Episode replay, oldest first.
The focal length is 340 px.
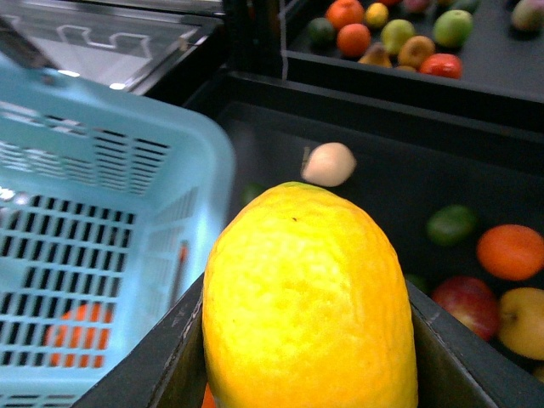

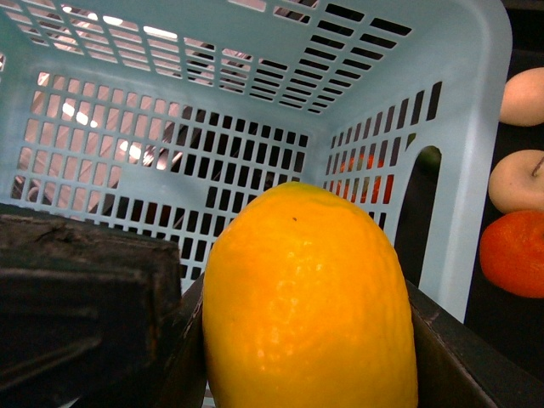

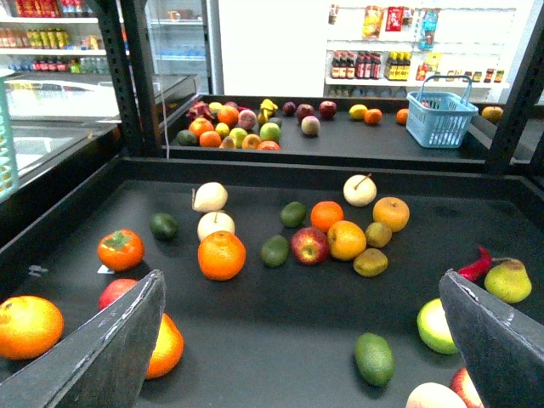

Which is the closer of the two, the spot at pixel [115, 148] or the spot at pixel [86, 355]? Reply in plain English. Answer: In this photo, of the spot at pixel [115, 148] and the spot at pixel [86, 355], the one closer to the camera is the spot at pixel [86, 355].
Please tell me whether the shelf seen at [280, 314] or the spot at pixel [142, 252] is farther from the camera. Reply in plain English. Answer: Depth comparison of the shelf seen at [280, 314] and the spot at pixel [142, 252]: the farther is the spot at pixel [142, 252].
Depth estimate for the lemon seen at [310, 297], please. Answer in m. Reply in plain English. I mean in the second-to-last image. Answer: From where the picture was taken, the lemon seen at [310, 297] is about 0.065 m away.
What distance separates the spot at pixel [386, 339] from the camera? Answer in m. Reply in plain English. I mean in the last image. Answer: From the lens, the spot at pixel [386, 339] is about 0.581 m away.
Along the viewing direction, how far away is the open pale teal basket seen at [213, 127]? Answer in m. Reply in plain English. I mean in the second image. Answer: The open pale teal basket seen at [213, 127] lies at roughly 0.335 m from the camera.
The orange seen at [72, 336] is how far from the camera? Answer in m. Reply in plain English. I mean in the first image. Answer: The range from the camera to the orange seen at [72, 336] is 0.366 m.
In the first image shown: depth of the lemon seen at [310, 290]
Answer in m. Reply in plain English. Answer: The lemon seen at [310, 290] sits 0.065 m from the camera.
